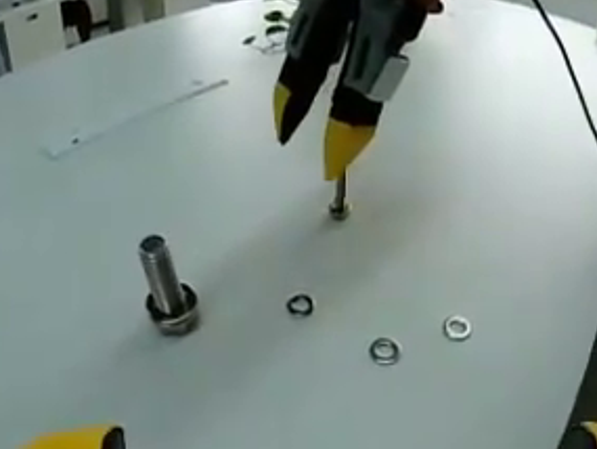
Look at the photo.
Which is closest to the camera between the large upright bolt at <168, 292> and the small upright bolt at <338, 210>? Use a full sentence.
Of the two, the large upright bolt at <168, 292> and the small upright bolt at <338, 210>, the one nearest the camera is the large upright bolt.
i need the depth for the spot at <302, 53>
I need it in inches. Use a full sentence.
Looking through the camera, the spot at <302, 53> is about 11.5 inches away.
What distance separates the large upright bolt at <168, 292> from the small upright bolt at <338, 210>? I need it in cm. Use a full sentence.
distance from the large upright bolt at <168, 292> to the small upright bolt at <338, 210> is roughly 16.6 centimeters
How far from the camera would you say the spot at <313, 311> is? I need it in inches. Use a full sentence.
The range from the camera to the spot at <313, 311> is 11.5 inches.
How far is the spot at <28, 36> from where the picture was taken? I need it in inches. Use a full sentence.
The camera sees the spot at <28, 36> at a depth of 78.2 inches.
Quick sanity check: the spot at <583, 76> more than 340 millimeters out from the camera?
Yes
